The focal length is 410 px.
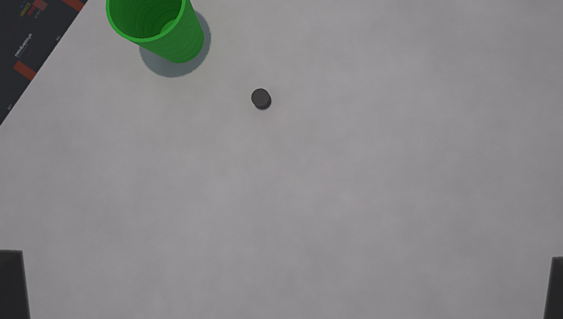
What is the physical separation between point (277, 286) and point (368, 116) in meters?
0.17

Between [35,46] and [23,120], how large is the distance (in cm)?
117.6

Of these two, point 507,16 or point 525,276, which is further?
point 507,16

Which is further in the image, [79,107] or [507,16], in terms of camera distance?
[79,107]

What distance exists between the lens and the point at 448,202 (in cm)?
35.9

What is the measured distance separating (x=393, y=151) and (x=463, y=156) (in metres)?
0.06

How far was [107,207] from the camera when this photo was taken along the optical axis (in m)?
0.40

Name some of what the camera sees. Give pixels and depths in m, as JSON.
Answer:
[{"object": "cup", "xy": [154, 16], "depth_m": 0.394}, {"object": "cap", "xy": [261, 98], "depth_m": 0.380}]

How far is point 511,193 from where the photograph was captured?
35.3cm

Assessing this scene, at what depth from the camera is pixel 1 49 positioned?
141.6cm

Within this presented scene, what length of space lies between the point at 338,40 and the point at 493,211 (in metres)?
0.20

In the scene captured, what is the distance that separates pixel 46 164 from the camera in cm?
41.4

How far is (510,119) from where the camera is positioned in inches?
14.17

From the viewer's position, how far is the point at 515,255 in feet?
1.14

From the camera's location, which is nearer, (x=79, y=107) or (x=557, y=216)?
(x=557, y=216)

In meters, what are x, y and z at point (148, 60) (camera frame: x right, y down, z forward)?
(-0.132, -0.098, 0.413)

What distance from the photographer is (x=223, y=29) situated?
16.00 inches

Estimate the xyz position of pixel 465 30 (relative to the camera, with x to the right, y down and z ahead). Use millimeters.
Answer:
(168, -117, 374)
